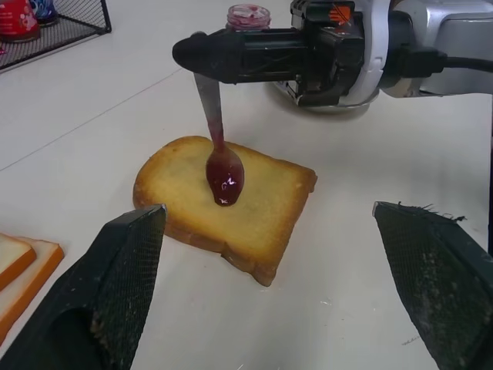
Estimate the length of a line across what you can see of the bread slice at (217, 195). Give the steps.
Physical span: about 13.0 cm
Opposite edges: (145, 163), (292, 229)
Span in pixels = sqrt((292 - 145)^2 + (229 - 163)^2) = 161 px
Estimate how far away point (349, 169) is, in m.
0.30
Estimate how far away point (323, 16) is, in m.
0.17
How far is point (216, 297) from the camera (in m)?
0.21
